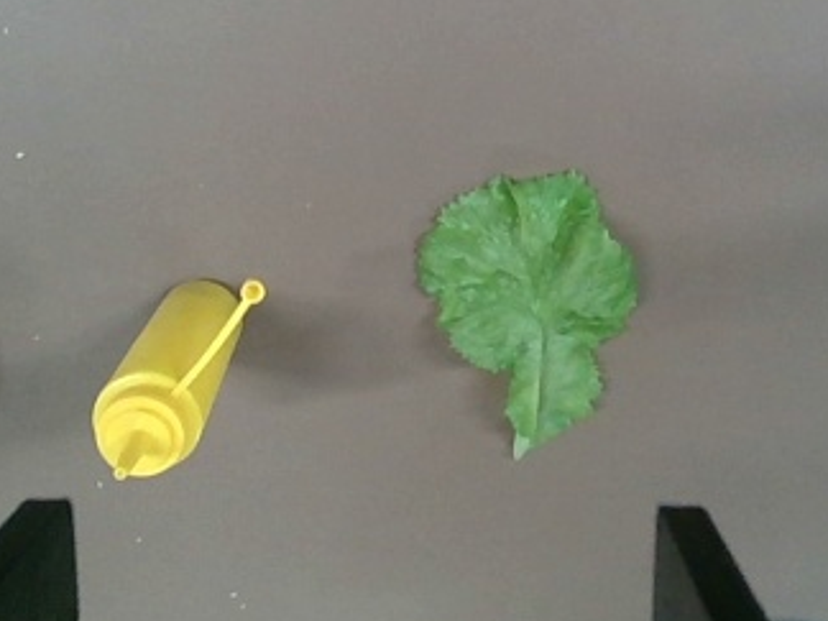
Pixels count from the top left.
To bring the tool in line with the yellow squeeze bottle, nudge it left.
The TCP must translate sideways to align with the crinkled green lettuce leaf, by 6.4 cm to the right.
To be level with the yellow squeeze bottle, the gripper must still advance 25.3 cm.
